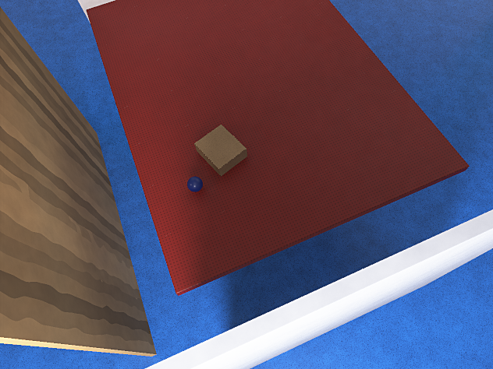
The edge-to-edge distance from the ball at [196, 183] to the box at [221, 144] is 51 millimetres.
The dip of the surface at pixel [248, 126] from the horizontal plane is 0°.
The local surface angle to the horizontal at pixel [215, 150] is 0°.
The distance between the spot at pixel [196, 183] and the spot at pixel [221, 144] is 136 millimetres.
